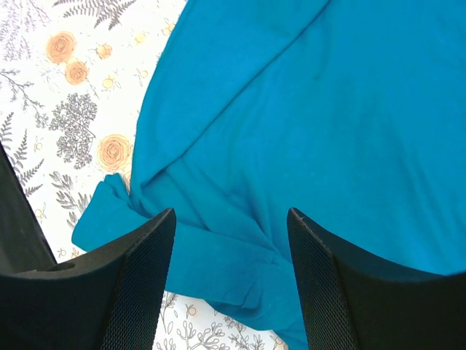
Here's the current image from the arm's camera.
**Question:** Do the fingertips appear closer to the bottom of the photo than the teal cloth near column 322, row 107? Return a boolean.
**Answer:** True.

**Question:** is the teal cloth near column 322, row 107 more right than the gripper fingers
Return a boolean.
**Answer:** True

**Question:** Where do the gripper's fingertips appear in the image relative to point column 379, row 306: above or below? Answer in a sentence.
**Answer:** The gripper's fingertips appear above point column 379, row 306 in the image.

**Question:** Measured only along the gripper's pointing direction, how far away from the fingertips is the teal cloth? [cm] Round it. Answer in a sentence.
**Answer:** Counting only the direction the gripper points, the teal cloth is ahead of the jaw tips by 14 centimetres.

